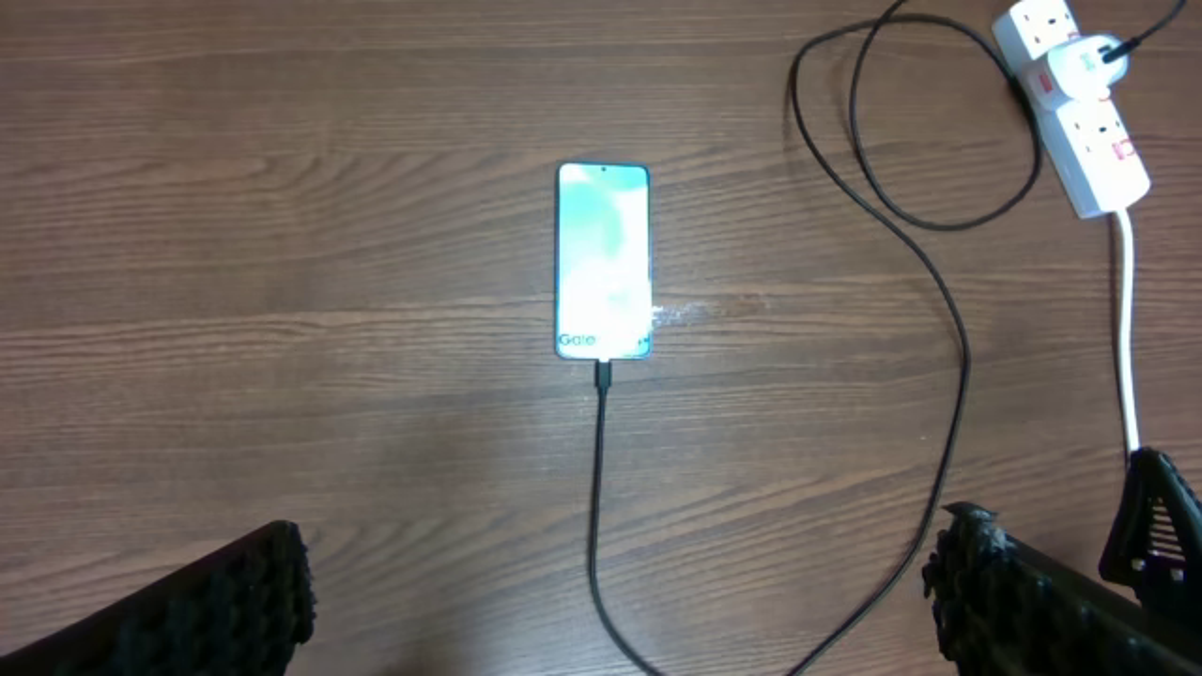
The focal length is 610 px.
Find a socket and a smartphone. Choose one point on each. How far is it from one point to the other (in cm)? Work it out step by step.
Socket: pixel (1082, 130), depth ≈ 53.7 cm
Smartphone: pixel (603, 190), depth ≈ 49.0 cm
Difference in the image plane ≈ 43.1 cm
Depth difference = 53.7 − 49.0 = 4.7 cm
Total distance = √(difference in the image plane² + depth difference²) = √(43.1² + 4.7²) = 43.4 cm
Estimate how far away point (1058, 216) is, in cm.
55.4
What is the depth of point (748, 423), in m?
0.494
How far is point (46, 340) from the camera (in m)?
0.433
